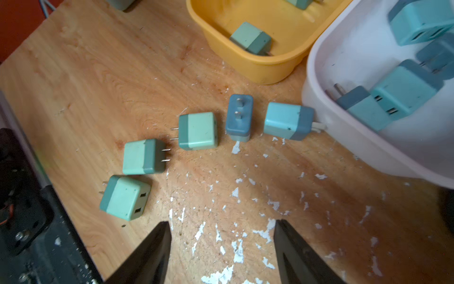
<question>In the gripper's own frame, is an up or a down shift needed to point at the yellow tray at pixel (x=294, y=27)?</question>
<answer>up</answer>
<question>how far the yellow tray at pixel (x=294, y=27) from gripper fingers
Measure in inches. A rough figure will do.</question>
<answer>10 in</answer>
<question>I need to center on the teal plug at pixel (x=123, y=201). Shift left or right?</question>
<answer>left</answer>
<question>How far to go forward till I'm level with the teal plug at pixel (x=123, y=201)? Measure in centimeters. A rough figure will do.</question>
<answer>7 cm</answer>
